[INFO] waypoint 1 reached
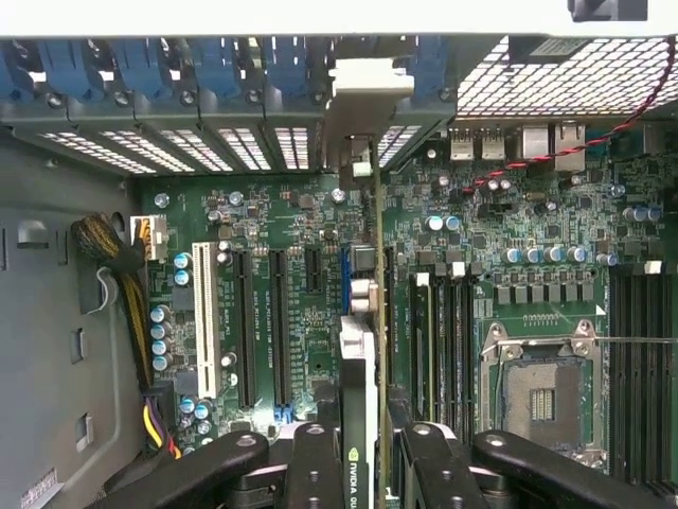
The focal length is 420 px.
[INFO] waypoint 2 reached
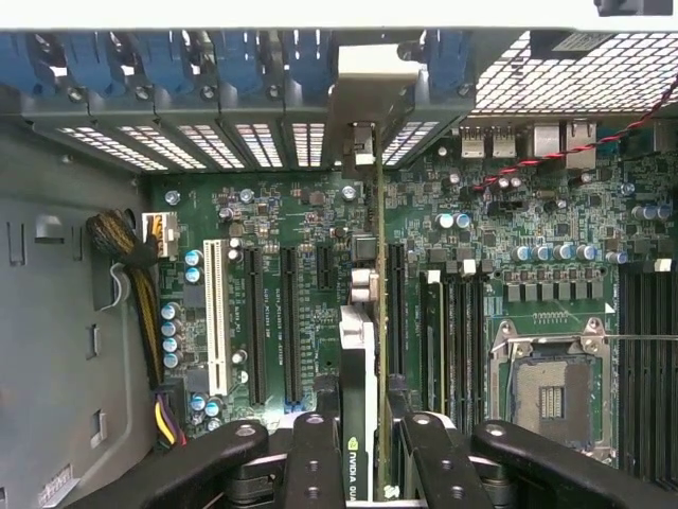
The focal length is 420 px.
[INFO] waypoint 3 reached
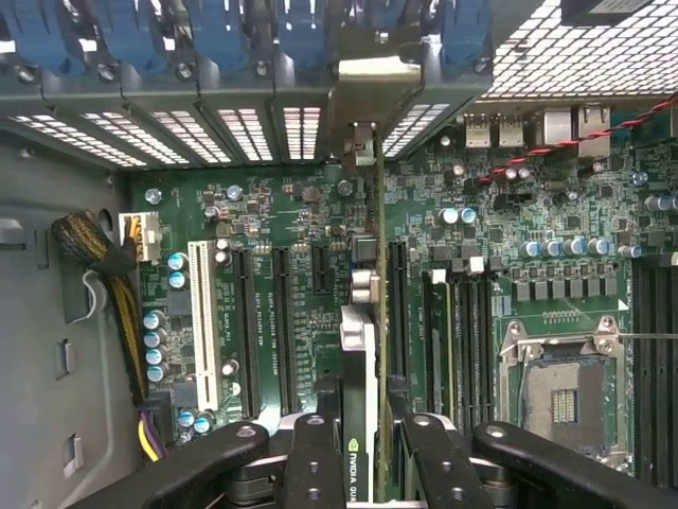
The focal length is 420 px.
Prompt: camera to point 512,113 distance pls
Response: around 212 millimetres

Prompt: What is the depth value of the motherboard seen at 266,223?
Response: around 223 millimetres

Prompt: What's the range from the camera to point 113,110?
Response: around 122 millimetres

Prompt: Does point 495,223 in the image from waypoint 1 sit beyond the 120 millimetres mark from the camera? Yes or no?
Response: yes

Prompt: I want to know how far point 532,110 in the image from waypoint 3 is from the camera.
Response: around 206 millimetres

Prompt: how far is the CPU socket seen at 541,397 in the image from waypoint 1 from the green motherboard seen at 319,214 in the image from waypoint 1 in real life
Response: around 175 millimetres

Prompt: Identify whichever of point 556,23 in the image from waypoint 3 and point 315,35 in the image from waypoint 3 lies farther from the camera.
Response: point 556,23 in the image from waypoint 3

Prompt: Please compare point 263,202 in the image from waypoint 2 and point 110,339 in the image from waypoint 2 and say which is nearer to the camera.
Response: point 110,339 in the image from waypoint 2

